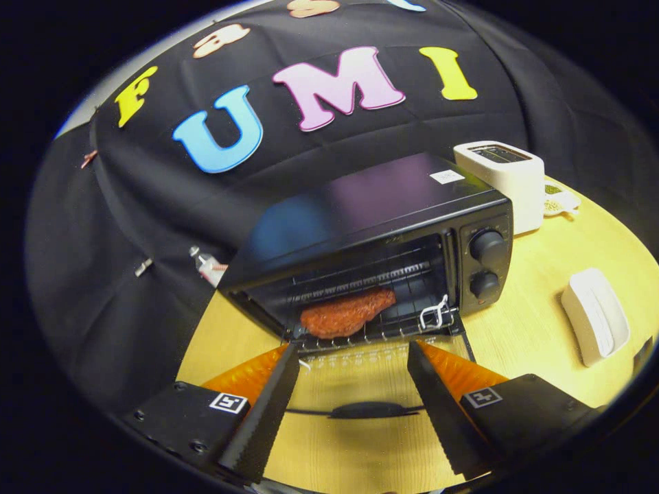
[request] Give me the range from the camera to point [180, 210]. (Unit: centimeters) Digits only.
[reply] 73.1
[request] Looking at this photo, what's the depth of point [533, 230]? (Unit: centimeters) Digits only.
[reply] 29.4
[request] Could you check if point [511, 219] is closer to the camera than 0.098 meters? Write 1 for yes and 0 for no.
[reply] 0
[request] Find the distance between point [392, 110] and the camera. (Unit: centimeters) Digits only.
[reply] 58.1
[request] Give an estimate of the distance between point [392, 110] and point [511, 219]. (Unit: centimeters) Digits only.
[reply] 64.9
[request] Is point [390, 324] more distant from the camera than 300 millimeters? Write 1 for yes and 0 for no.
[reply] 0
